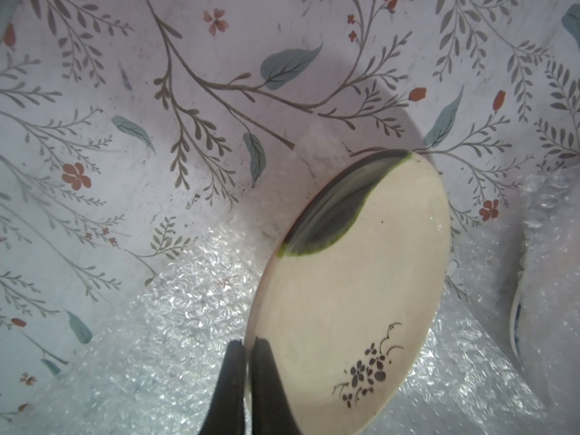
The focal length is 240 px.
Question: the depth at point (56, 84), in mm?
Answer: Depth: 103 mm.

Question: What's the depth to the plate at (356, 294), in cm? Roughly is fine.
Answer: About 15 cm from the camera.

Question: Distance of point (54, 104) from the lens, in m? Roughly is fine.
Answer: Point (54, 104) sits about 0.11 m away.

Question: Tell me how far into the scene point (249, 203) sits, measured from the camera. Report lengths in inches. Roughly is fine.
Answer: The depth is 5 in.

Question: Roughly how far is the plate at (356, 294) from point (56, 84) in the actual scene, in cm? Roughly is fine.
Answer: I get 19 cm.

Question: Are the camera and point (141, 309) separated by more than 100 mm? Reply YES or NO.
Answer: YES

